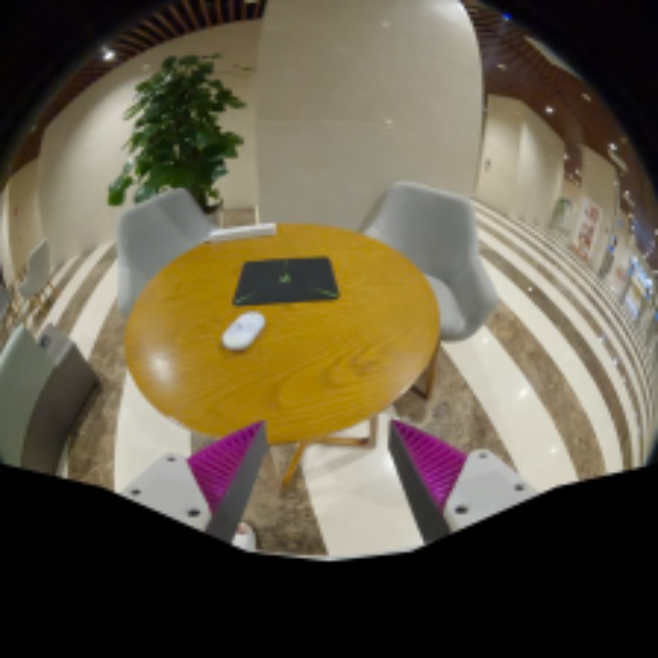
Camera distance of pixel (254, 327) (millimetres)? Digits only.
Answer: 487
Distance, the white seat at (459, 306) to pixel (512, 324) (millimetres)? Digits only.
Answer: 1327
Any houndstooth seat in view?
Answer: No.
At what distance from the camera does the white mouse appear (millimetres)? Digits only.
Answer: 473
Locate a round wooden table and estimate the distance from the camera (millimetres).
Answer: (324, 359), 464 mm
